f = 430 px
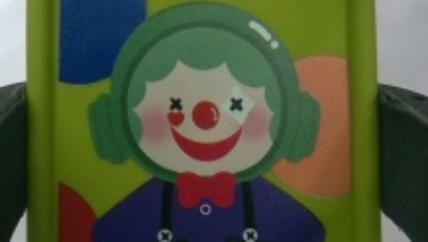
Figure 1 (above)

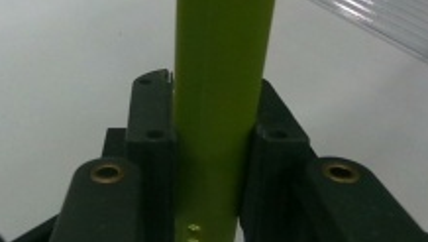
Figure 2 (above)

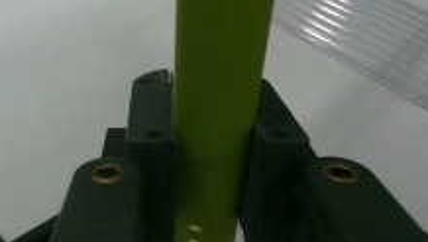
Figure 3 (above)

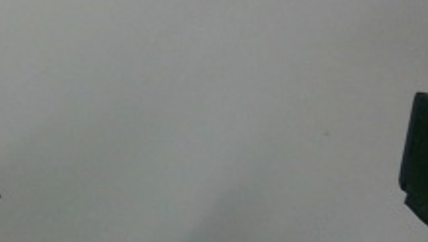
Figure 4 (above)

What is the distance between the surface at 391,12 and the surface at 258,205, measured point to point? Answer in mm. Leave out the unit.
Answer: 154
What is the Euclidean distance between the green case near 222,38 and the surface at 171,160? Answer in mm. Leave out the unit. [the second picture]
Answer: 25
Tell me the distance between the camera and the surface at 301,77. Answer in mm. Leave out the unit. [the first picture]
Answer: 86
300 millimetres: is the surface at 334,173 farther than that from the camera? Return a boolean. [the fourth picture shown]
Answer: False
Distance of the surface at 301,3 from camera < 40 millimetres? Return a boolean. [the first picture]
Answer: False
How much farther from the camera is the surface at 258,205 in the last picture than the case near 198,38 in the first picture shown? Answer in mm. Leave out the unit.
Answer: 99
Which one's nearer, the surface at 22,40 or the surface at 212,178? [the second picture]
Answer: surface at 212,178
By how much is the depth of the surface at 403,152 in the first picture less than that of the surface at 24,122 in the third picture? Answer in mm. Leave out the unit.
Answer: 122
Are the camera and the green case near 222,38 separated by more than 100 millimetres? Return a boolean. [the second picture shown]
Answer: False
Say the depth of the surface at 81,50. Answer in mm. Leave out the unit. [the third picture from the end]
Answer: 243
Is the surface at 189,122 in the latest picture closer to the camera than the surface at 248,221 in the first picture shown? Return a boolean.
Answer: False
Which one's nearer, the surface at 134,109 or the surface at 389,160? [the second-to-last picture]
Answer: surface at 134,109
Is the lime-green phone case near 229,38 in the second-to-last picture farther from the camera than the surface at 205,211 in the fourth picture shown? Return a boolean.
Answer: False
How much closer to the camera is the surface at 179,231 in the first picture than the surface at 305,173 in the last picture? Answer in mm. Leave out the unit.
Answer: 107
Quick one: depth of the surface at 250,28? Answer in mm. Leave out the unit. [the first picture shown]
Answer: 84
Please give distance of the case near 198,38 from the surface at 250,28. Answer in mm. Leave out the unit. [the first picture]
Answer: 10
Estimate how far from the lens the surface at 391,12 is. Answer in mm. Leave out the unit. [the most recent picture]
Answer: 261
